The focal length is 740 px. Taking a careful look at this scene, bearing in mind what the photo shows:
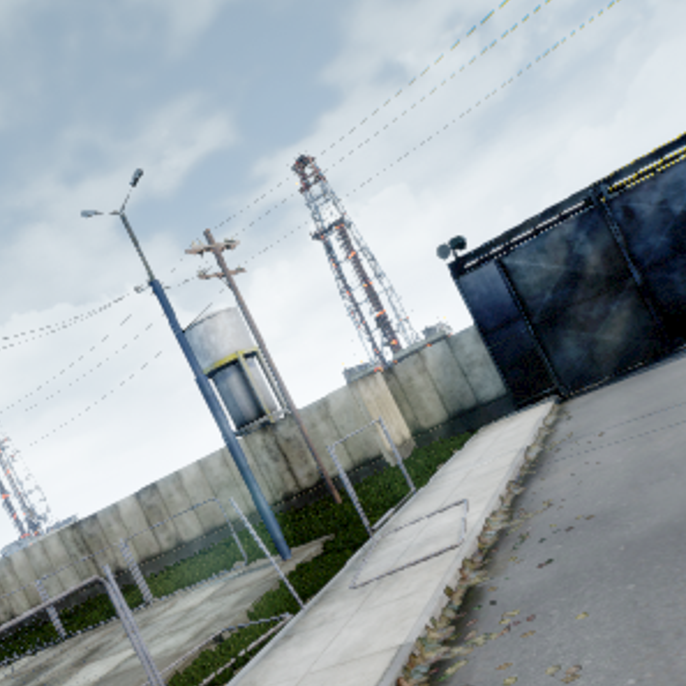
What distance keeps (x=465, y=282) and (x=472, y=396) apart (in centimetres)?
428

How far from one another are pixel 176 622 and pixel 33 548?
20.0 metres

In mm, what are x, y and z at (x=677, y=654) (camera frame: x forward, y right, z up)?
(5671, 2571, -2434)

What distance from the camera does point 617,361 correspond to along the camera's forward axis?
27279 millimetres

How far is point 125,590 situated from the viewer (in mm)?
29632

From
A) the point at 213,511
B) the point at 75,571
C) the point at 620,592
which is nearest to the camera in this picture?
the point at 620,592

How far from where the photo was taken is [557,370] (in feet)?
91.8

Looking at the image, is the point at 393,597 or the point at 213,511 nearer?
the point at 393,597

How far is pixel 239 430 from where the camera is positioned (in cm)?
4808

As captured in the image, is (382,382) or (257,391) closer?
(382,382)

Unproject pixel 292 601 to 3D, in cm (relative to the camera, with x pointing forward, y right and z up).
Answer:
(1271, -92, -468)

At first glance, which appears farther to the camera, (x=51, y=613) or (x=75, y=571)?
(x=75, y=571)

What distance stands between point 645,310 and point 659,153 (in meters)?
5.18

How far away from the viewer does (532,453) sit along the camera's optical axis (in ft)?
59.4

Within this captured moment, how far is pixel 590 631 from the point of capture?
266 inches

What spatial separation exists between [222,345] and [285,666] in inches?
1586

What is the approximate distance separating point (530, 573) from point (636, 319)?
64.8 feet

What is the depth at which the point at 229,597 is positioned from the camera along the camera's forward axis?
639 inches

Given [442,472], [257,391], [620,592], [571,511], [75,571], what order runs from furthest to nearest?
[257,391], [75,571], [442,472], [571,511], [620,592]

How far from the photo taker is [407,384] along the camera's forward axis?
2972 centimetres

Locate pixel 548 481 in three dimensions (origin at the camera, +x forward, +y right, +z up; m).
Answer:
(14.19, 3.86, -2.72)

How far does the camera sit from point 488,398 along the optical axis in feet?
94.2

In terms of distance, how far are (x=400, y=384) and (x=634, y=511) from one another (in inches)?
787
